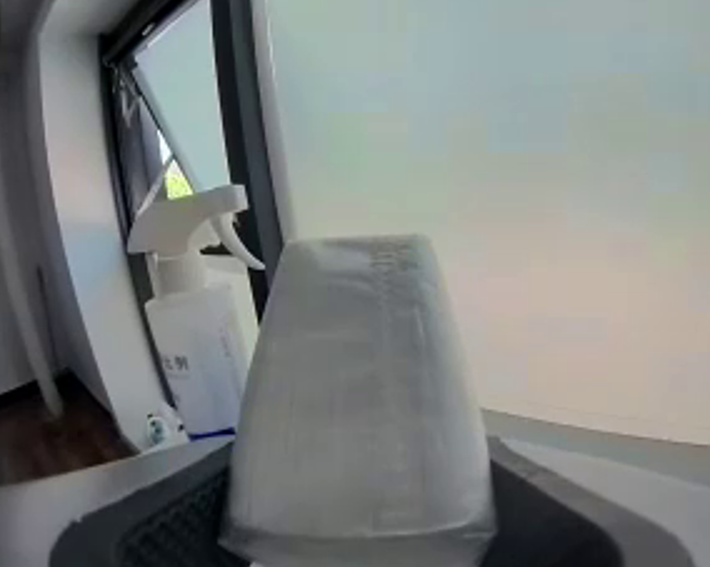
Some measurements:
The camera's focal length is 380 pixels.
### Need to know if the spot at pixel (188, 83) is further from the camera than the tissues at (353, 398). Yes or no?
Yes

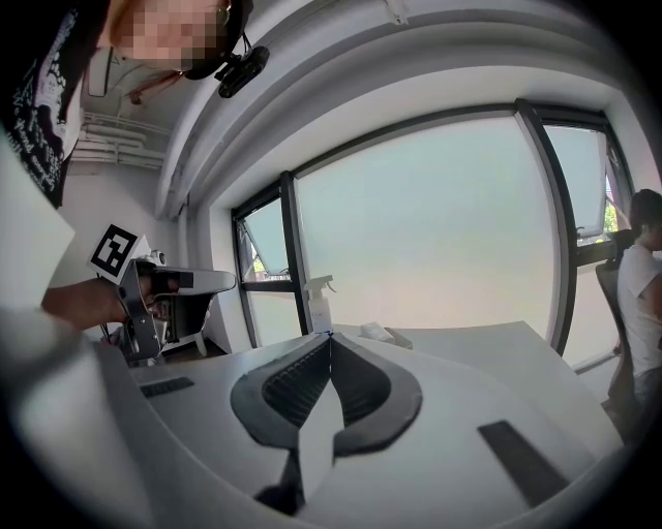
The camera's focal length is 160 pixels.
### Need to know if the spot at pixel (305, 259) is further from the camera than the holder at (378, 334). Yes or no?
Yes

